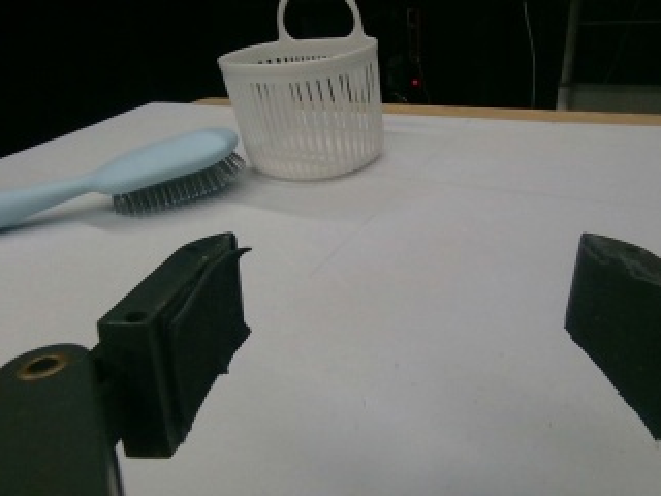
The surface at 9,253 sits 350 mm from the camera.
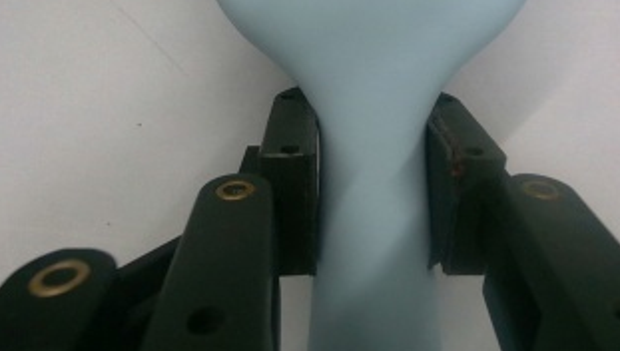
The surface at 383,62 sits 77 mm from the camera.
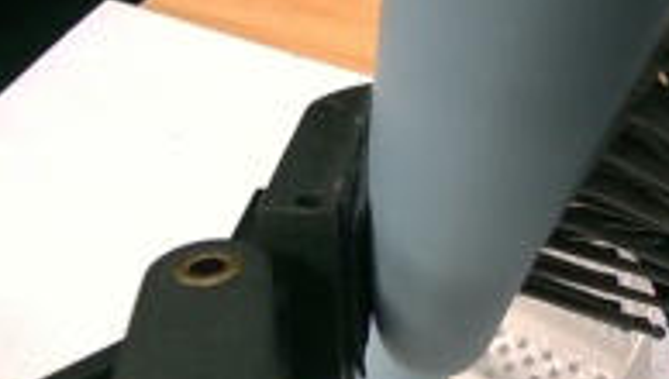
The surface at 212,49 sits 512 mm from the camera.
